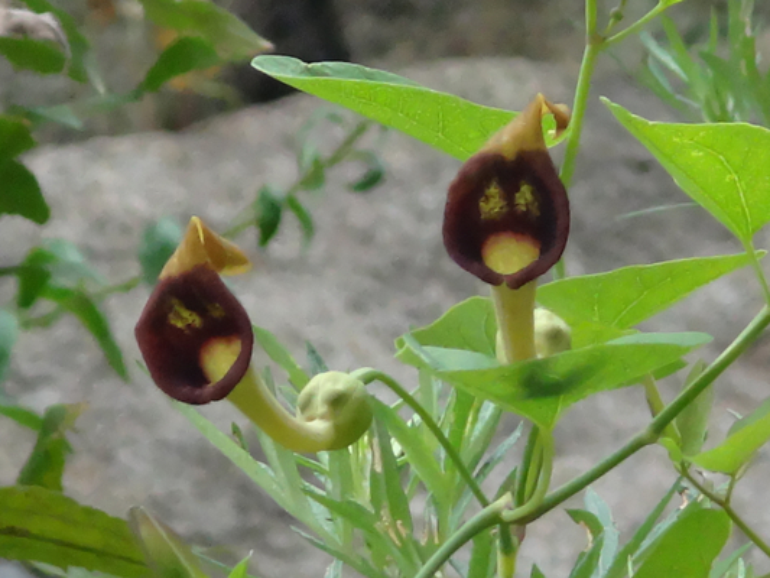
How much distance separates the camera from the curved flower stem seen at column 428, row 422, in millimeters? About 123 mm.
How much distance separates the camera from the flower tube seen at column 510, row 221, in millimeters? About 98 mm.
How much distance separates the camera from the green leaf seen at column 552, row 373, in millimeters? About 101 mm.
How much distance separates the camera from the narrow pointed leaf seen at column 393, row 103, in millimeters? About 104 mm.
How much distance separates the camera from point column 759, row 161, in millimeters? About 95 mm.
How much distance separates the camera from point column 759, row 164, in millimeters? About 96 mm.
